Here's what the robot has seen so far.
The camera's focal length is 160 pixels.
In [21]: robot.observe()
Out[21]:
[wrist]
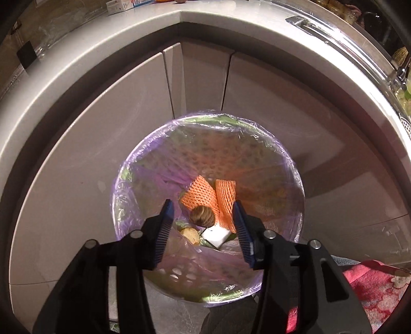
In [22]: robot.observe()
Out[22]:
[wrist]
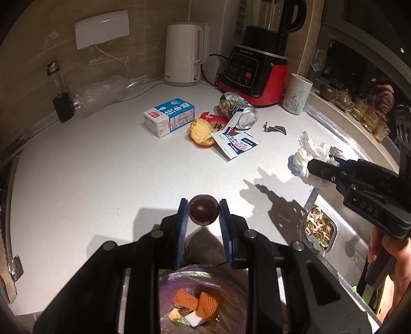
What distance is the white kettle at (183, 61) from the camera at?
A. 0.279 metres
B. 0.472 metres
B
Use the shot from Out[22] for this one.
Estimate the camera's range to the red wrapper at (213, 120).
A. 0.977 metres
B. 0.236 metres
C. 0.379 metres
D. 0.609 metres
C
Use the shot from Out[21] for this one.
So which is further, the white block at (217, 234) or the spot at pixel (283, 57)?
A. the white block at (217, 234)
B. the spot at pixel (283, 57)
A
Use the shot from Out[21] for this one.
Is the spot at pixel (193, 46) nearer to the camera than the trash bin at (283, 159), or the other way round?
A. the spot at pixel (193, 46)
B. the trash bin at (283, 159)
A
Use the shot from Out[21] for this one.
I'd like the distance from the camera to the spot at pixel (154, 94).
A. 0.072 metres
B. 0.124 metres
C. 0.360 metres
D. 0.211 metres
D
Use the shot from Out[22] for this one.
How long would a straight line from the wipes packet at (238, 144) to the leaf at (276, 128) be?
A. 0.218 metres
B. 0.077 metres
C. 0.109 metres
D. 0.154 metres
D
